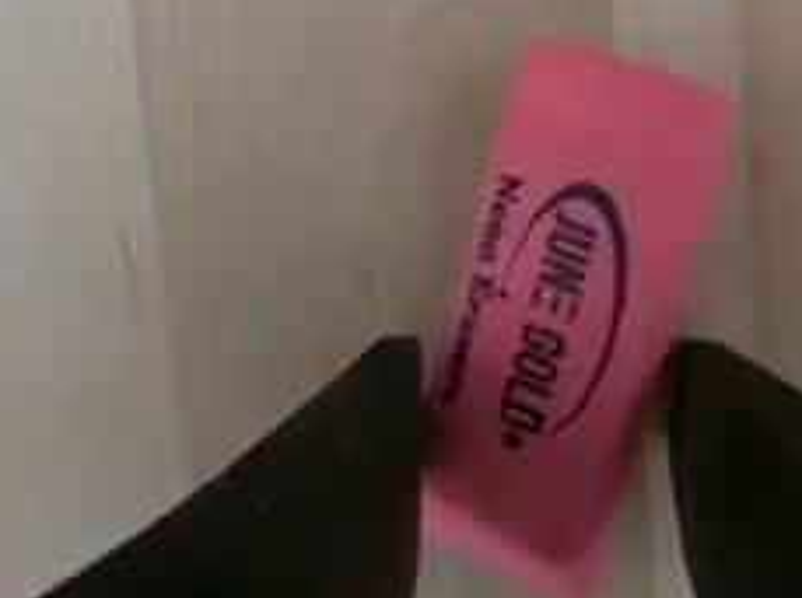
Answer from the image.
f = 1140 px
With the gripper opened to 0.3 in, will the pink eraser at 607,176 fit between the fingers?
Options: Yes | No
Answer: No
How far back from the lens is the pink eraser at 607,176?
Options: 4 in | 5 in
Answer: 4 in
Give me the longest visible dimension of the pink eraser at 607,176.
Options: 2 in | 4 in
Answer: 2 in
